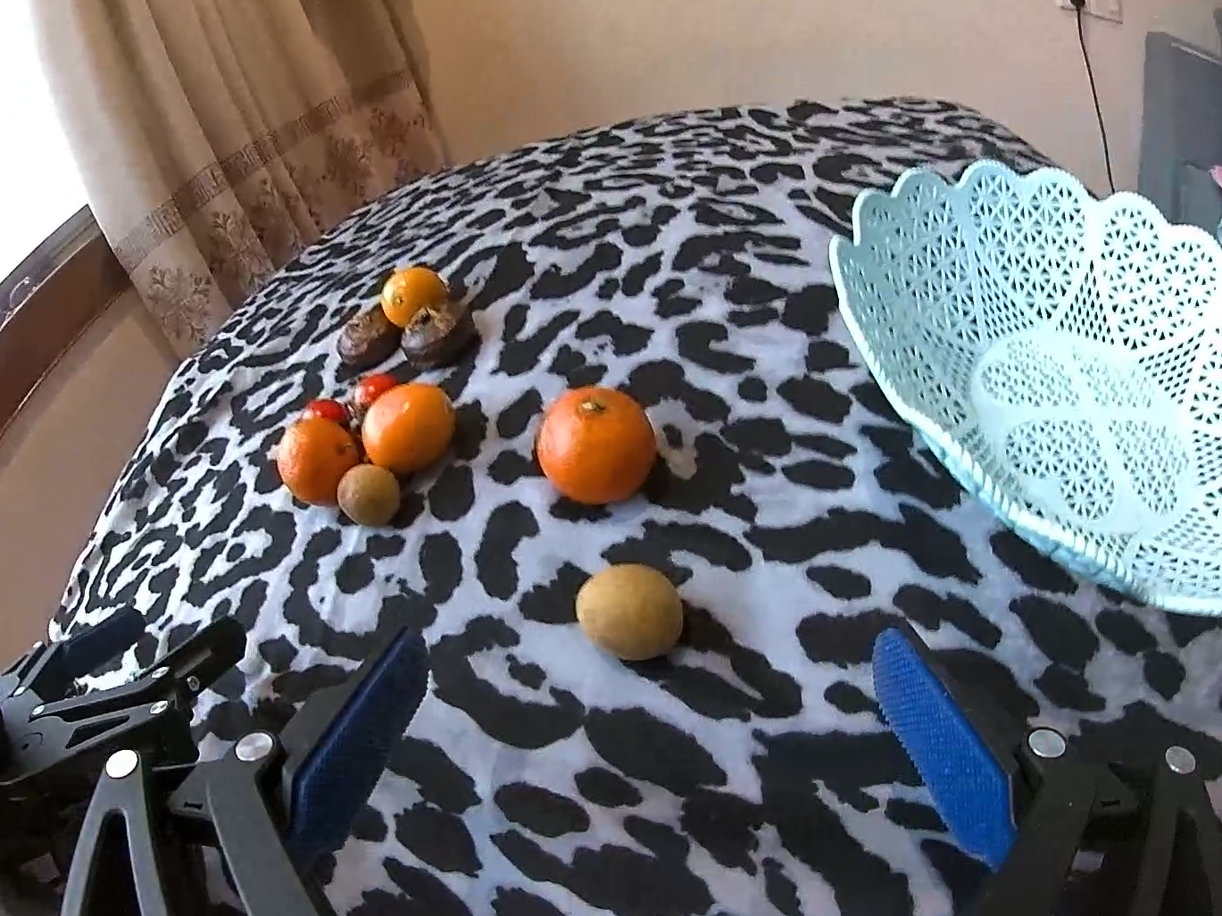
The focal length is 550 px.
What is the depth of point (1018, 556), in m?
0.14
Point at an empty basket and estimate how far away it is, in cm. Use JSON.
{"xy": [1099, 391], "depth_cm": 16.1}
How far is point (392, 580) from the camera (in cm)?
18.9
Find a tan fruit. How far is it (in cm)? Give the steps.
Pixel: (630, 612)
Edge pixels: (577, 616), (683, 609)
Size in pixels = √((683 - 577)² + (616 - 609)²) = 106 px
Real size ≈ 2.8 cm
Distance = focal length · real size / size in pixels = 550 · 2.8 / 106 = 14.5 cm
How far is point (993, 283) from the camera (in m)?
0.20
